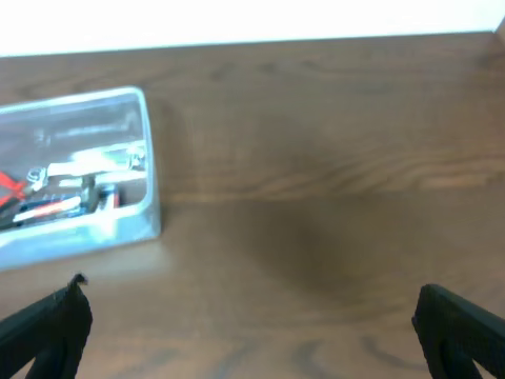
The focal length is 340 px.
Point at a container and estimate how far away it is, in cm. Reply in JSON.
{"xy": [68, 137], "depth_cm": 48.5}
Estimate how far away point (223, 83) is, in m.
0.588
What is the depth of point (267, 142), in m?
0.520
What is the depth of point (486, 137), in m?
0.524
